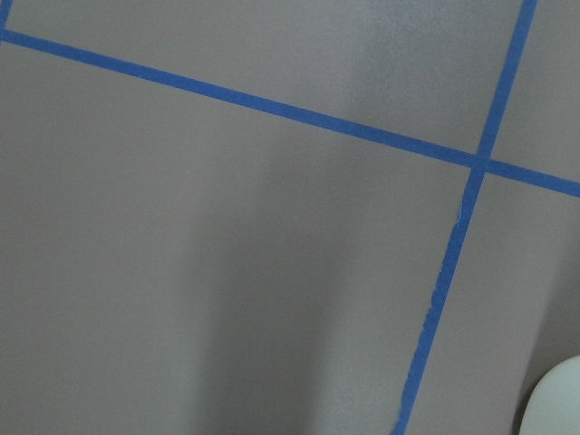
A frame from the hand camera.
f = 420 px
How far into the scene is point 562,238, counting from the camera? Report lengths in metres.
Looking through the camera, point 562,238 is about 0.293 meters away.

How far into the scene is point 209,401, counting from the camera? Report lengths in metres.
Looking through the camera, point 209,401 is about 0.319 meters away.

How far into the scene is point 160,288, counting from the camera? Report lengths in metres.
Looking through the camera, point 160,288 is about 0.325 meters away.

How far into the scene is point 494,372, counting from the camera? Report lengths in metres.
Looking through the camera, point 494,372 is about 0.296 meters away.

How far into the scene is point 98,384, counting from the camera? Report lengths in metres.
Looking through the camera, point 98,384 is about 0.329 meters away.

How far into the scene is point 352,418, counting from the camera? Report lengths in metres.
Looking through the camera, point 352,418 is about 0.307 meters away.

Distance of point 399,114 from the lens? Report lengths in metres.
Seen from the camera, point 399,114 lies at a depth of 0.307 meters.

